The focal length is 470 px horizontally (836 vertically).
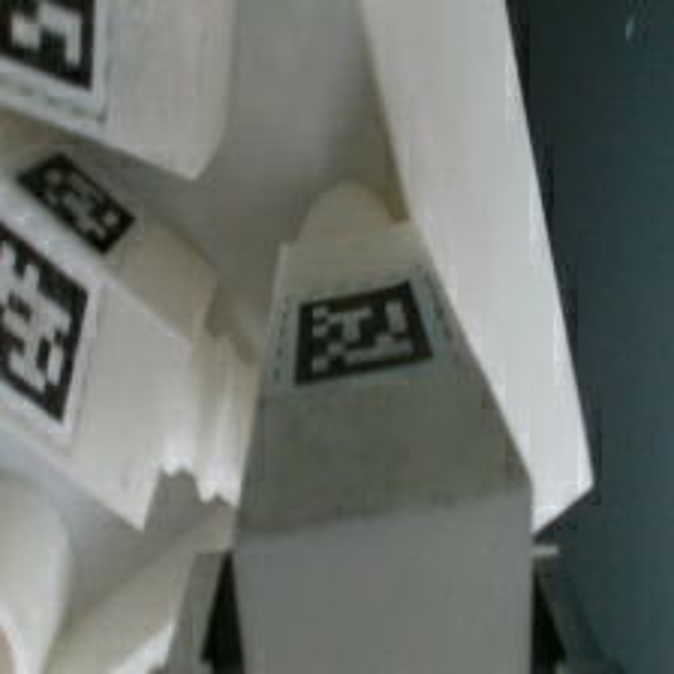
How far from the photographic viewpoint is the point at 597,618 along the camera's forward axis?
0.161 metres

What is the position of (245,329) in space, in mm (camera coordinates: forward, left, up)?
(135, 27, 0)

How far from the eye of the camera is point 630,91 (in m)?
0.127

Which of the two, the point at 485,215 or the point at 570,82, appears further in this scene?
the point at 570,82

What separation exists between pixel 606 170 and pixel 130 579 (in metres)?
0.154

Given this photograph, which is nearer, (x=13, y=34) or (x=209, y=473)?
(x=13, y=34)

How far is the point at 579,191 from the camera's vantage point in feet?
0.433

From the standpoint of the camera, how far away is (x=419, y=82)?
9.9 cm

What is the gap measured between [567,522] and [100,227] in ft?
0.470

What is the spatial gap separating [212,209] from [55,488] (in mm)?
71

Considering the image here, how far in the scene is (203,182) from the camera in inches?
4.99

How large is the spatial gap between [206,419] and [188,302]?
0.65 inches

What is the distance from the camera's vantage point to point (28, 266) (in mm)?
101

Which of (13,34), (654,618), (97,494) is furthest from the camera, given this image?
(654,618)

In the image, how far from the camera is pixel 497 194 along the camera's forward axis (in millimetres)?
104

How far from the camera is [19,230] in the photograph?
0.099m

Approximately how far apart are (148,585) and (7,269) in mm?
65

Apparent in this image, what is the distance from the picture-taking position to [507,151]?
0.102 meters

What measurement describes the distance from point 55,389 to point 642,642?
18.4cm

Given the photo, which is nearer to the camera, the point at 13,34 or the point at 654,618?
the point at 13,34

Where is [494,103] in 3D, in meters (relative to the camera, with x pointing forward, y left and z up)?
(0.100, -0.032, 0.027)

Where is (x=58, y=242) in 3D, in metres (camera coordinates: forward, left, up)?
(0.100, 0.059, 0.011)

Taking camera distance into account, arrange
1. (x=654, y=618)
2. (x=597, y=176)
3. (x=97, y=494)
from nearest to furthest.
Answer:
1. (x=97, y=494)
2. (x=597, y=176)
3. (x=654, y=618)
